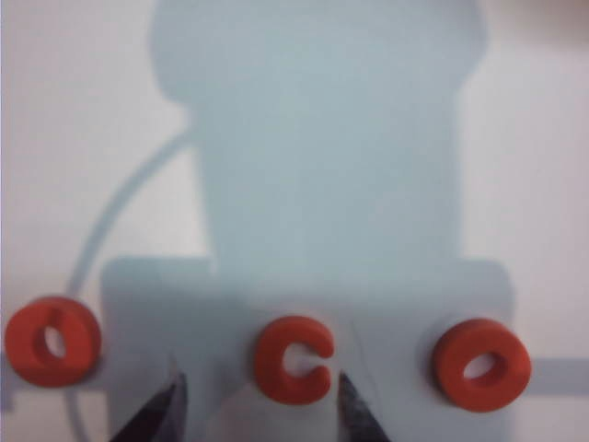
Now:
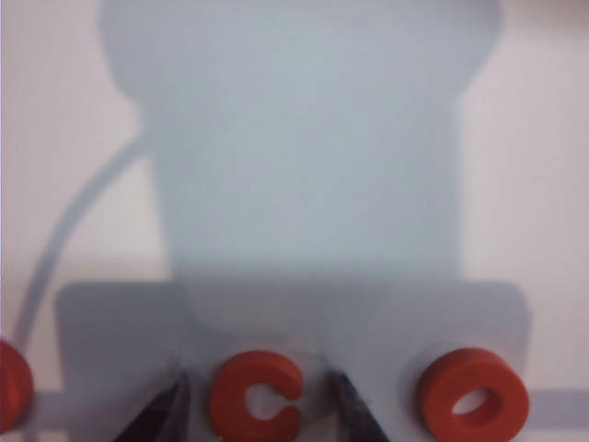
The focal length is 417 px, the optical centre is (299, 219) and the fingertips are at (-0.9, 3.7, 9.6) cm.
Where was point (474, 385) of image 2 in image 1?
[482, 350]
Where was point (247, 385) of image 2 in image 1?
[285, 345]
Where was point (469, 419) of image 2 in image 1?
[479, 380]
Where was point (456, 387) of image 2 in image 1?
[467, 352]
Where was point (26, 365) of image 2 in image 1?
[94, 320]
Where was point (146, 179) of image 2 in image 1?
[191, 165]
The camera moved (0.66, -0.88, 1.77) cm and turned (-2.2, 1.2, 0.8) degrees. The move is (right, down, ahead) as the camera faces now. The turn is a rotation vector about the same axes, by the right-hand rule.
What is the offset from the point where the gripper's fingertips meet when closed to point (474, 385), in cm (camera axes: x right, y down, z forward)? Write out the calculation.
In image 1: (482, 350)
Lens distortion: small
Corrected for the turn = (482, 350) rotated by (2.2, -1.2, -0.8) degrees = (471, 329)
Shift in y = 329 - 385 = -56 px
Pixels from centre = 329 - 219 = 110 px
Depth = (focal length * move down - pixels from centre * move ahead) / shift = (417 * (-0.88) - 110 * 1.77) / (-56) = (-366.96 - 194.7) / (-56) = -561.66 / (-56) = 10.0 cm
Right of the camera = (x - centre x) * depth / focal length = (474 - 299) * 10.0 / 417 = 4.2 cm
Down from the camera = (y - centre y) * depth / focal length = (385 - 219) * 10.0 / 417 = 4.0 cm
Offset = (right, down, depth) - fingertips = (4.2, 4.0, 10.0) - (-0.9, 3.7, 9.6) = (5.1, 0.3, 0.4) cm
Would closing now pinch that exact spot? no
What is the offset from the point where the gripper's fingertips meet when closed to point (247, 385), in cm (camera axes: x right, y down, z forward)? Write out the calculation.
In image 1: (285, 345)
Lens distortion: small
Corrected for the turn = (285, 345) rotated by (2.2, -1.2, -0.8) degrees = (278, 328)
Shift in y = 328 - 385 = -57 px
Pixels from centre = 328 - 219 = 109 px
Depth = (focal length * move down - pixels from centre * move ahead) / shift = (417 * (-0.88) - 109 * 1.77) / (-57) = (-366.96 - 192.93) / (-57) = -559.89 / (-57) = 9.8 cm
Right of the camera = (x - centre x) * depth / focal length = (247 - 299) * 9.8 / 417 = -1.2 cm
Down from the camera = (y - centre y) * depth / focal length = (385 - 219) * 9.8 / 417 = 3.9 cm
Offset = (right, down, depth) - fingertips = (-1.2, 3.9, 9.8) - (-0.9, 3.7, 9.6) = (-0.3, 0.2, 0.2) cm
Would closing now pinch that exact spot? yes
